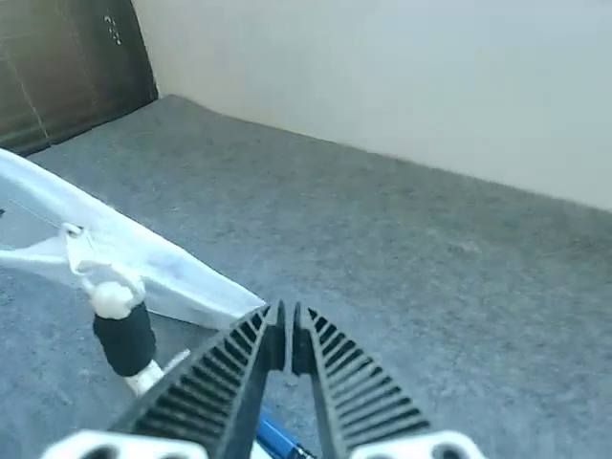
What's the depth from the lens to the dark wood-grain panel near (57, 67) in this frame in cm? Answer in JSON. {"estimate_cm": 61.0}
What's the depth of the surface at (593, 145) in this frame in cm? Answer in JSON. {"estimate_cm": 40.5}
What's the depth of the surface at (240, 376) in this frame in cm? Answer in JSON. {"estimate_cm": 9.7}
